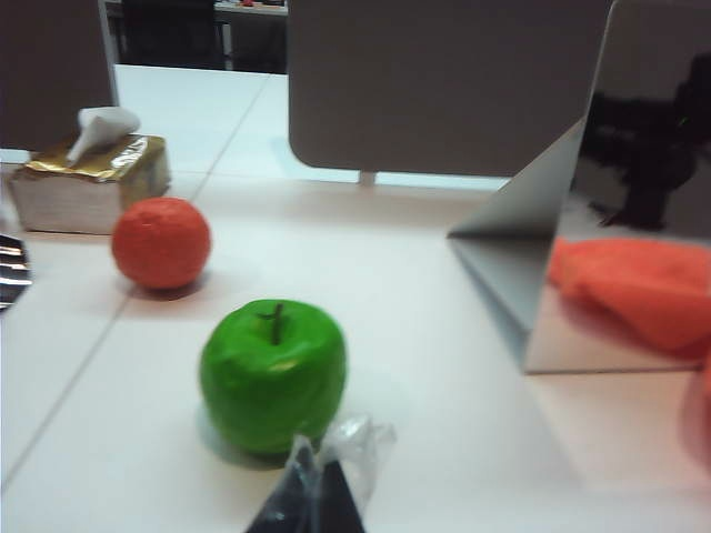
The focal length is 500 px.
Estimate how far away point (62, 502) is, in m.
0.246
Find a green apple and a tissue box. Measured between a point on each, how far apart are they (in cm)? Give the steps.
Green apple: at (274, 374), depth ≈ 24.3 cm
Tissue box: at (90, 183), depth ≈ 45.7 cm
Gap across the image ≈ 24.0 cm
Depth gap = 45.7 - 24.3 = 21.4 cm
Distance = √(gap across the image² + depth gap²) = √(24.0² + 21.4²) = 32.2 cm
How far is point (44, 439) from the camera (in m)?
0.278
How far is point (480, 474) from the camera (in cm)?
28.0
